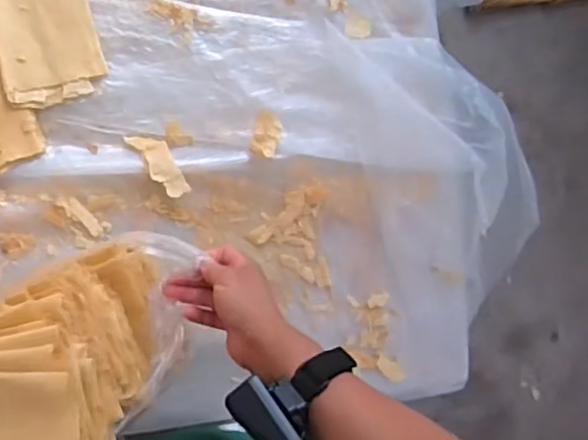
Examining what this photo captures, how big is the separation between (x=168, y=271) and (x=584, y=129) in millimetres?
1184

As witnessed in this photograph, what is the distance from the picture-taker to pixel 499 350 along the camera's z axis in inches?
57.43

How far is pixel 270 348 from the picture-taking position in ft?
1.717

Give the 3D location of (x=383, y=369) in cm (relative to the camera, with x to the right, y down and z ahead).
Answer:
(11.2, 19.3, 83.8)

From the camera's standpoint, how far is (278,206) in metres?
0.811

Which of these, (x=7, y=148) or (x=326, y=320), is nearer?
(x=7, y=148)

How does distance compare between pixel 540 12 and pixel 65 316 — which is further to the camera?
pixel 540 12

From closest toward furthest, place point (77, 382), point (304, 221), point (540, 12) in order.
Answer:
point (77, 382) < point (304, 221) < point (540, 12)

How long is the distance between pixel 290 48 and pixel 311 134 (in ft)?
0.383

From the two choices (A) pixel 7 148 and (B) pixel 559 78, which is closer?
(A) pixel 7 148

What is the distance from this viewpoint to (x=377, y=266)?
2.772 ft

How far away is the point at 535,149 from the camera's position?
1491 millimetres

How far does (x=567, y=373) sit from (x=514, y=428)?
0.176 m

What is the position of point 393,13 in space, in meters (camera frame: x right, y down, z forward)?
(0.133, -0.281, 0.862)

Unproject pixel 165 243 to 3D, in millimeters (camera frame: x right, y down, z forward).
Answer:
(-132, 24, 629)

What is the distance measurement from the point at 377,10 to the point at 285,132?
0.211 metres

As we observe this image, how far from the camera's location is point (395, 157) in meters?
0.822

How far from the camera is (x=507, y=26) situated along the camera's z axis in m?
1.452

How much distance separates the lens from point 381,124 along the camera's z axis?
80.9 centimetres

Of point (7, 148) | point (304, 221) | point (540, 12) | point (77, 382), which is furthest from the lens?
point (540, 12)

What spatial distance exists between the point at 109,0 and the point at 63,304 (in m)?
0.459

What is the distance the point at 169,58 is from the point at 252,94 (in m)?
0.115

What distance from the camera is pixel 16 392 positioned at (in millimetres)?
408
